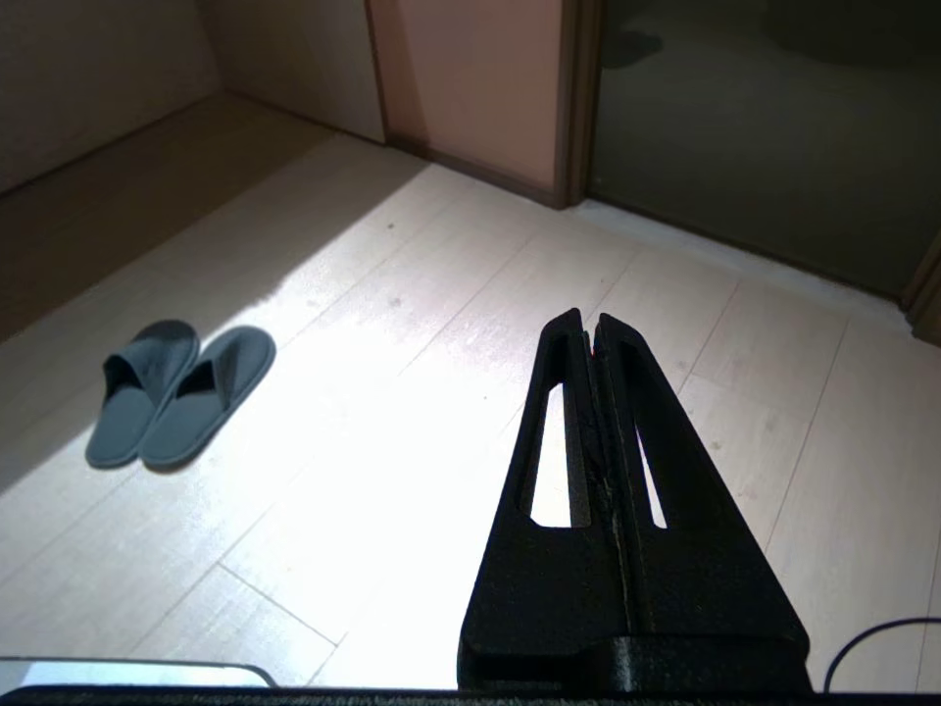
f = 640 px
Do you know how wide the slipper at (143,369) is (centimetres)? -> The slipper at (143,369): about 10.5 centimetres.
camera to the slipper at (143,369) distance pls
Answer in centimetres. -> I'd estimate 94.0 centimetres.
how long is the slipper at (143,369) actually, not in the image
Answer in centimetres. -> Estimated 25.9 centimetres.
